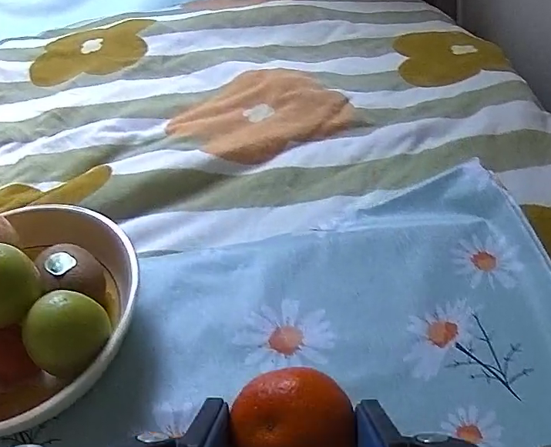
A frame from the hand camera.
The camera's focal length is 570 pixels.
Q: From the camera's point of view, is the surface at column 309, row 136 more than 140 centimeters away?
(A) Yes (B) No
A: B
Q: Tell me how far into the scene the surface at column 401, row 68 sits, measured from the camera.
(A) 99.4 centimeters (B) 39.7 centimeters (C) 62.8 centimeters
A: A
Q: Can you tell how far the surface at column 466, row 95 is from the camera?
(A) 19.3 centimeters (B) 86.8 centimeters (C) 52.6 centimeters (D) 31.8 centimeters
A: B
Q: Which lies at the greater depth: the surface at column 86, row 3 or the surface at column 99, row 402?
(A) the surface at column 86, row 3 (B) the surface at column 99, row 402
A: A
